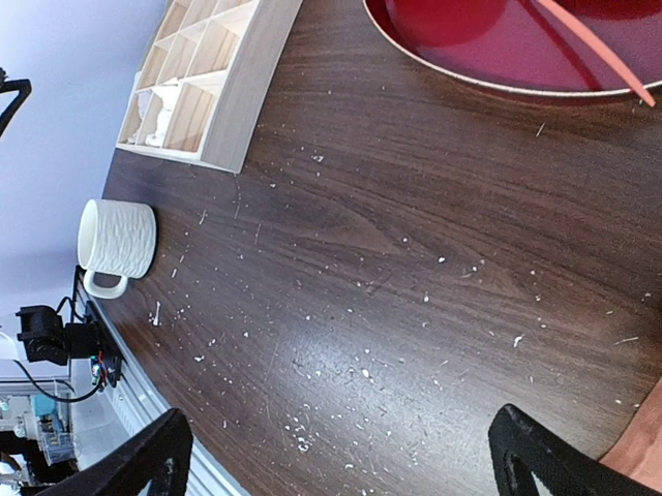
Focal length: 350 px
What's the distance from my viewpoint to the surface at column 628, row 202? ~14.5 cm.
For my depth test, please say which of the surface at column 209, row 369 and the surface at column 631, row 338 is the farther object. The surface at column 209, row 369.
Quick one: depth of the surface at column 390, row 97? ~24.0 cm.
